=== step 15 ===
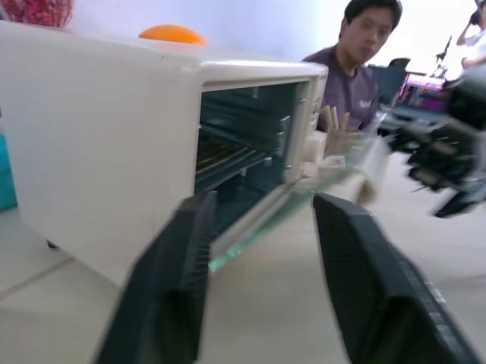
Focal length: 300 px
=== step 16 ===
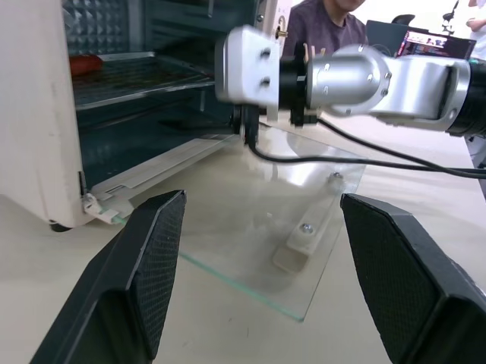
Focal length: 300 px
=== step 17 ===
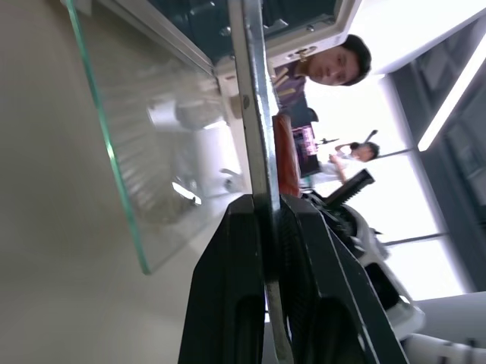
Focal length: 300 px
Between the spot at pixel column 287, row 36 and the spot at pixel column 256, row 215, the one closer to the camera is the spot at pixel column 256, row 215.
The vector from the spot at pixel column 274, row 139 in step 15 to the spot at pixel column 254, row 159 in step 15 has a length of 4 centimetres.
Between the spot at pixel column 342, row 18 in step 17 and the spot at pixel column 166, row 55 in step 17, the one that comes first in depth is the spot at pixel column 166, row 55 in step 17.
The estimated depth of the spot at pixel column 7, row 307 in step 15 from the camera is 23 centimetres.
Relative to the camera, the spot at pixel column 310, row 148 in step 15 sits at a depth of 40 centimetres.
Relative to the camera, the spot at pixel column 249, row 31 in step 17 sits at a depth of 7 centimetres.
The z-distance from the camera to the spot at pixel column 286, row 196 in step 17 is 9 centimetres.
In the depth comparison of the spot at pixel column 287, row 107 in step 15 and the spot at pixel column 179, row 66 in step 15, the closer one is the spot at pixel column 179, row 66 in step 15.
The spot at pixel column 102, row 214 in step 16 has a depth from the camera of 19 centimetres.
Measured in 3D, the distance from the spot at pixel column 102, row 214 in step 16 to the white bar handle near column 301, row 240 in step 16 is 15 centimetres.
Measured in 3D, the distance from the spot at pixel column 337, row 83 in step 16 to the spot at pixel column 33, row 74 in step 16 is 20 centimetres.
